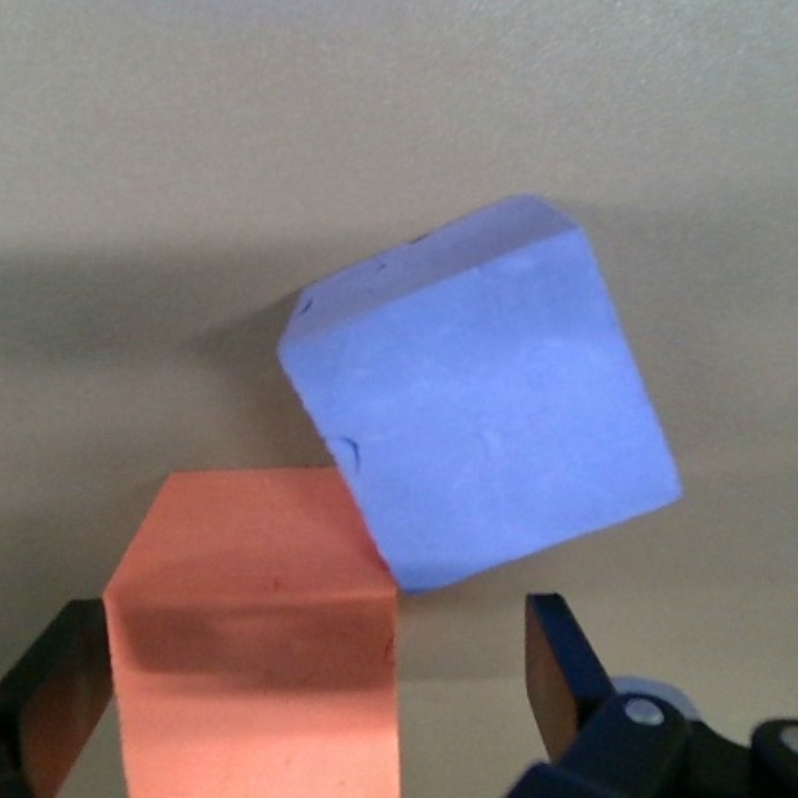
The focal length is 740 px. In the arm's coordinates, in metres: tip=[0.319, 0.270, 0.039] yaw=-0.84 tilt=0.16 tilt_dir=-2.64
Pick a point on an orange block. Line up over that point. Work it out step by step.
Orange block: pixel (251, 596)
Spot straight below the gripper: (318, 611)
Gap right in the picture: about -0.011 m
Gap up in the picture: about 0.013 m
Picture right, in the arm's axes = (cos(yaw), sin(yaw)) = (cos(-0.84), sin(-0.84)) = (0.667, -0.745)
Picture up, in the arm's axes = (-sin(yaw), cos(yaw)) = (0.745, 0.667)
Move = gap right * picture right + gap up * picture up = -0.011 * (0.667, -0.745) + 0.013 * (0.745, 0.667) = (0.002, 0.017) m
New position = tip + move = (0.319, 0.270) + (0.002, 0.017) = (0.321, 0.287) m
Length of the move = sqrt(0.002^2 + 0.017^2) = 0.017 m
Already lined up (within 0.02 m)? 0.017 < 0.02, so yes
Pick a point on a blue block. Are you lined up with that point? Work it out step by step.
Blue block: pixel (462, 369)
Spot straight below the gripper: (318, 611)
Gap right in the picture: about 0.029 m
Gap up in the picture: about 0.061 m
Picture right, in the arm's axes = (cos(yaw), sin(yaw)) = (cos(-0.84), sin(-0.84)) = (0.667, -0.745)
Picture up, in the arm's axes = (-sin(yaw), cos(yaw)) = (0.745, 0.667)
Move = gap right * picture right + gap up * picture up = 0.029 * (0.667, -0.745) + 0.061 * (0.745, 0.667) = (0.065, 0.019) m
New position = tip + move = (0.319, 0.270) + (0.065, 0.019) = (0.384, 0.289) m
Length of the move = sqrt(0.065^2 + 0.019^2) = 0.068 m
Lined up (within 0.02 m)? 0.068 >= 0.02, so no
